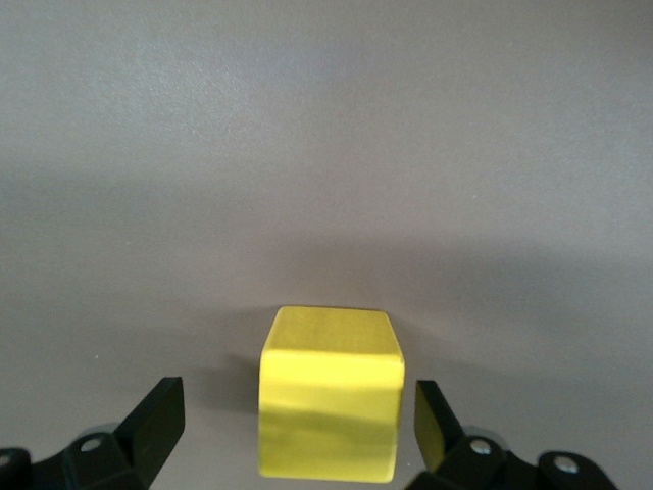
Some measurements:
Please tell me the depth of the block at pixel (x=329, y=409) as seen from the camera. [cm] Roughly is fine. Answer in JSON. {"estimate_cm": 14}
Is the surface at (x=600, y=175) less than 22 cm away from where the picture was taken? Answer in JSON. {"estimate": true}
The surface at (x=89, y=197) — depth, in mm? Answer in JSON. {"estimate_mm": 172}
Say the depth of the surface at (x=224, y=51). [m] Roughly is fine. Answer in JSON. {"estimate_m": 0.16}
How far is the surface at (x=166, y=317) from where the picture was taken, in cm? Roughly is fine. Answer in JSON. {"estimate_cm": 18}
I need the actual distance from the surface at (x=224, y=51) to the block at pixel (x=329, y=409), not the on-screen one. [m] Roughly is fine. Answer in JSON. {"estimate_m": 0.14}
